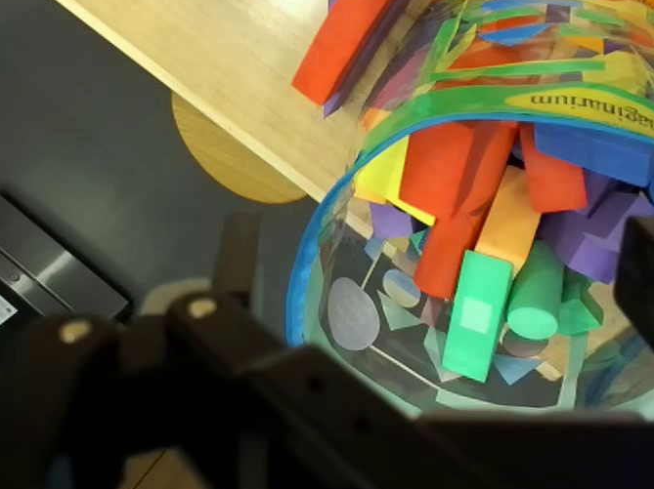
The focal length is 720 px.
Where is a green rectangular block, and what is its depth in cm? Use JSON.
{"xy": [482, 291], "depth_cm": 55.9}
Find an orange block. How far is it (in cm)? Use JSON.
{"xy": [356, 13], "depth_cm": 59.9}
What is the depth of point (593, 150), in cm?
46.6
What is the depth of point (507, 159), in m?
0.569
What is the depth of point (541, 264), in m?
0.568
